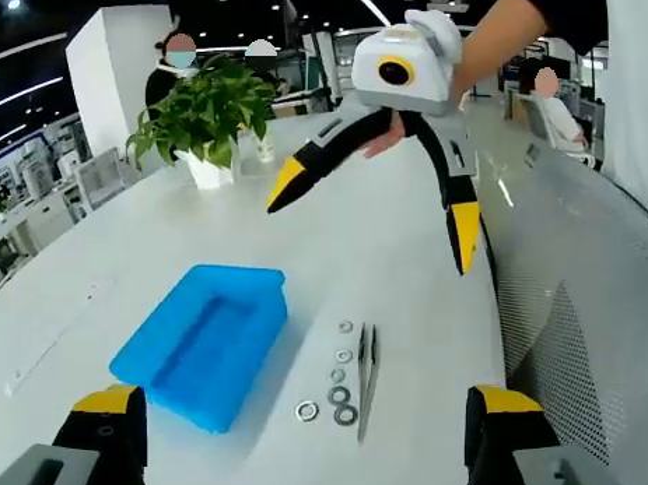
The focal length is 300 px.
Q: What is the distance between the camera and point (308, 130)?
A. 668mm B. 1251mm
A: B
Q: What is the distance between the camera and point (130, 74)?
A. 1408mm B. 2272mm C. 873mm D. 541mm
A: B
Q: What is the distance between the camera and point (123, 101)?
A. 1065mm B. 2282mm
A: B
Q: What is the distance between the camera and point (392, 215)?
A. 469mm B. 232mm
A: A
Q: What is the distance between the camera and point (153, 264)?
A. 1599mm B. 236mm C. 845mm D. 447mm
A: D
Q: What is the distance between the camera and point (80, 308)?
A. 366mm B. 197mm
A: A
